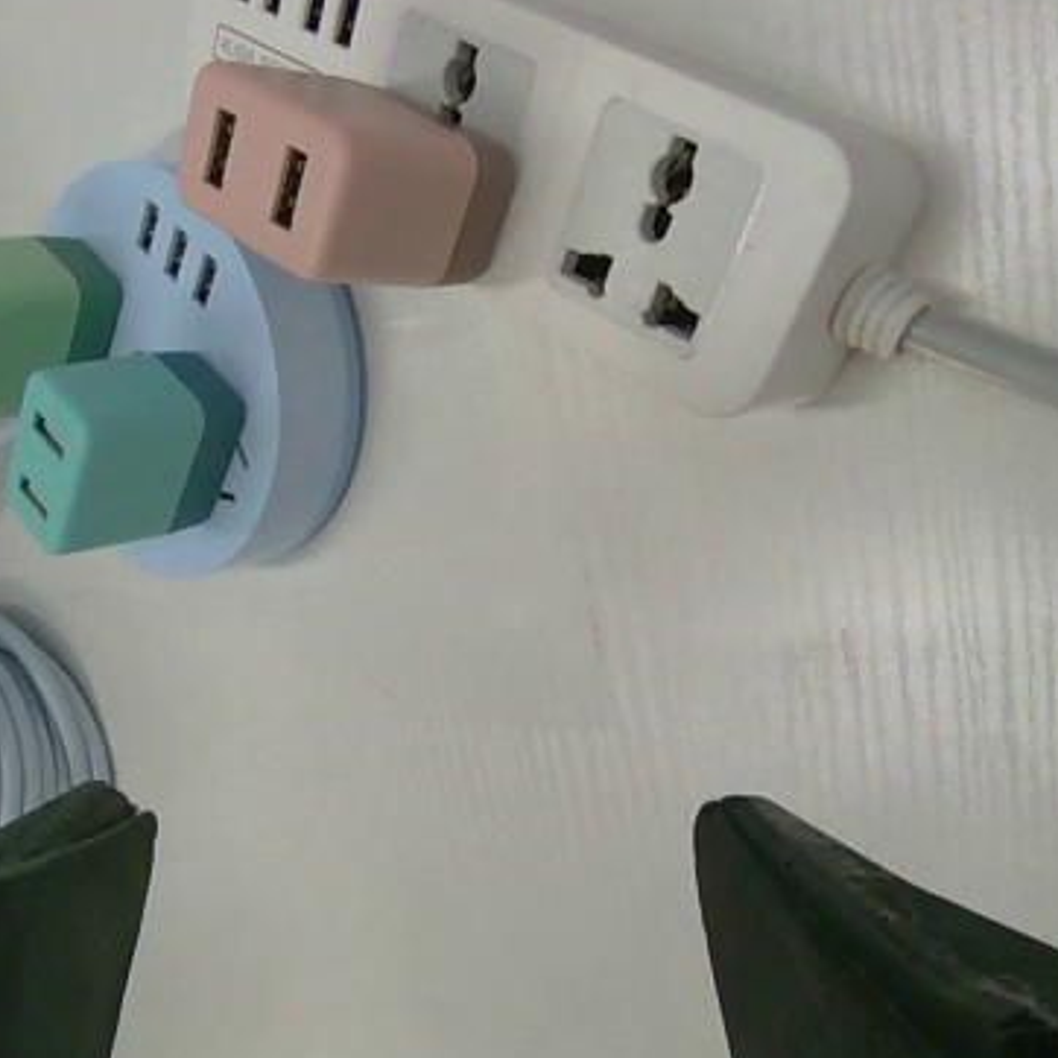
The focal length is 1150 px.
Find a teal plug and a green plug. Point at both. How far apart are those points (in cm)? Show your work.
Teal plug: at (124, 439), depth ≈ 25.1 cm
Green plug: at (7, 308), depth ≈ 27.1 cm
Offset in the image plane ≈ 4.9 cm
Depth offset = 27.1 - 25.1 = 2.0 cm
Distance = √(offset in the image plane² + depth offset²) = √(4.9² + 2.0²) = 5.3 cm
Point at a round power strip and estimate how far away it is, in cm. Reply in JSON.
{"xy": [273, 331], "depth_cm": 26.3}
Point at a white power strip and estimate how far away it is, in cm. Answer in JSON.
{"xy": [694, 220], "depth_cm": 18.9}
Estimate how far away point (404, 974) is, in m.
0.34
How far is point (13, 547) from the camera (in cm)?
41.9
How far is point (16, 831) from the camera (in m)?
0.12
